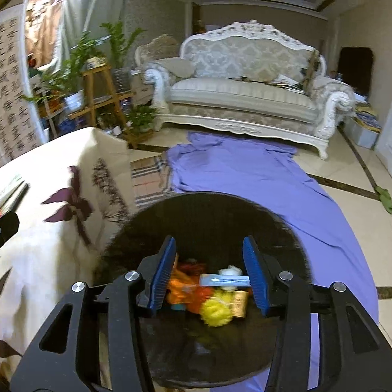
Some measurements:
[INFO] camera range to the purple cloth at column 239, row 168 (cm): 123.3
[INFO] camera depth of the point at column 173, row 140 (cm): 158.4
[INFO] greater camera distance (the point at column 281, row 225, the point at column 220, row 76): point at column 220, row 76
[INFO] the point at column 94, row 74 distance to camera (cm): 99.5
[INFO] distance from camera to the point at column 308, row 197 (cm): 100.8
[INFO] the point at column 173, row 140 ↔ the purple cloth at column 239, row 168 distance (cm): 67.5
